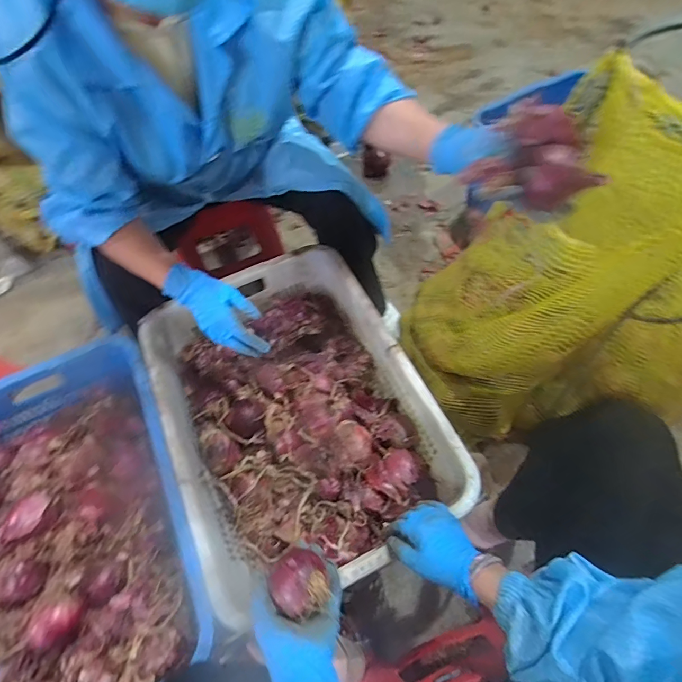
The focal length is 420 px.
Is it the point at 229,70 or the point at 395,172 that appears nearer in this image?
the point at 229,70

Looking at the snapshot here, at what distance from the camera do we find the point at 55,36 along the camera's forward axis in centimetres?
46.9

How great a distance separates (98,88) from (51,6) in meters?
0.083

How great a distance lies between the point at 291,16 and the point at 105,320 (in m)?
0.578

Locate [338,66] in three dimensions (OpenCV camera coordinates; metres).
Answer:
(-0.004, -0.389, 0.591)

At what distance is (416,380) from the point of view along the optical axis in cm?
72.7

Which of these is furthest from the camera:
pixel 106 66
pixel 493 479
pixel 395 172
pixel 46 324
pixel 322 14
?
pixel 395 172

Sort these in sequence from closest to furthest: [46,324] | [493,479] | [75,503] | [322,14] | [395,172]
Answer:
[322,14]
[75,503]
[493,479]
[46,324]
[395,172]

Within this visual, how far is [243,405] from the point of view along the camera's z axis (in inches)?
33.03

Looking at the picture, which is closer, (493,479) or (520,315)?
(520,315)

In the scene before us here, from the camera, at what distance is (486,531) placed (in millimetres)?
774

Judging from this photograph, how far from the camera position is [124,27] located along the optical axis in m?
0.502

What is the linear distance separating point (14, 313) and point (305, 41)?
3.936 feet

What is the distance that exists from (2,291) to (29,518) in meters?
0.901

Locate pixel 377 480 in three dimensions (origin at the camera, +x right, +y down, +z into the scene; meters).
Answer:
(0.070, 0.264, 0.786)

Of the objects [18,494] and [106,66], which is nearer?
[106,66]

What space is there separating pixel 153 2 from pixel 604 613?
764 millimetres

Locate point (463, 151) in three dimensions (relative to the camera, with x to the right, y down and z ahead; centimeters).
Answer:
(16.6, -25.6, 56.2)

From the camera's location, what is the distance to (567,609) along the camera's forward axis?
1.355ft

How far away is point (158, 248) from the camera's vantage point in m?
0.691

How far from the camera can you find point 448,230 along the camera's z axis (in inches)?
53.97

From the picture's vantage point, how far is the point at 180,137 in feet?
1.975

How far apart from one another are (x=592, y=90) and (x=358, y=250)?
1.642ft
